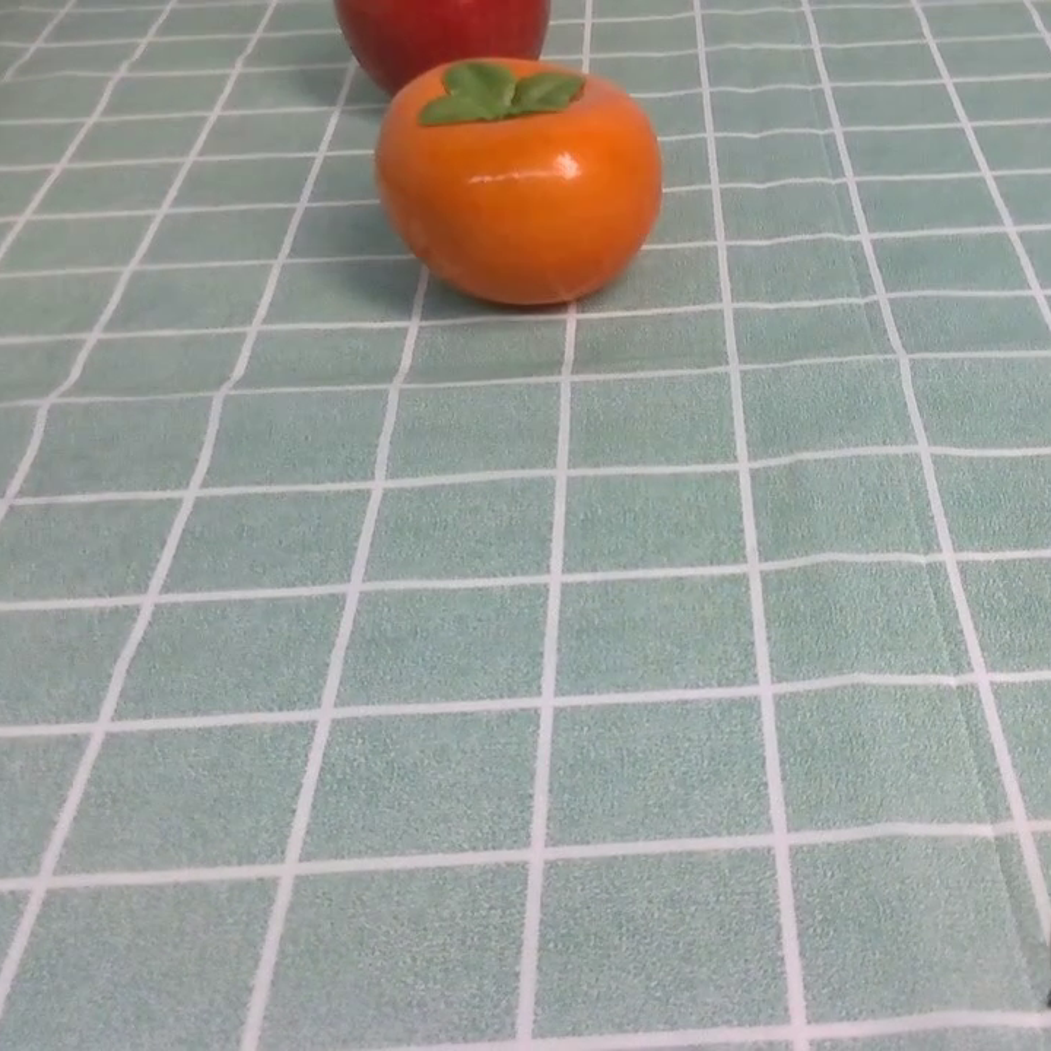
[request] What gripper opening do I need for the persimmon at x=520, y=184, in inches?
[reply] 3.5 in
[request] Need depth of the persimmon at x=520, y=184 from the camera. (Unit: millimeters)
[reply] 395 mm
